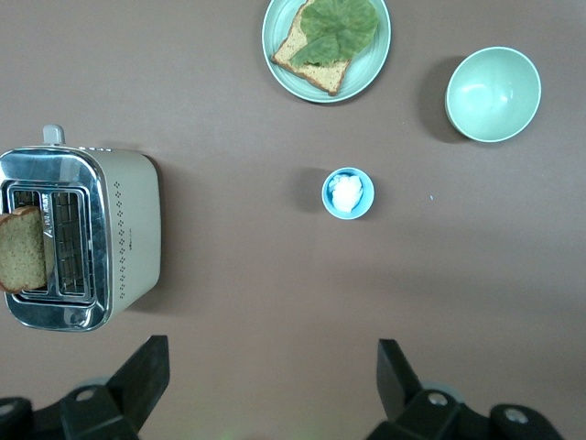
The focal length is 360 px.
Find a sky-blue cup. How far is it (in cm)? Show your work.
Location: (364, 202)
Endpoints: (330, 175), (365, 211)
Span in the image = sqrt((365 - 330)^2 + (211 - 175)^2) = 50 px
Actual span ≈ 8.1 cm
Depth = focal length * actual span / span in the image = 360 * 8.1 / 50 = 58.3 cm
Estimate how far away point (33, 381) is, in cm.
70.3
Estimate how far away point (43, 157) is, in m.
0.442
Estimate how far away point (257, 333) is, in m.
0.659
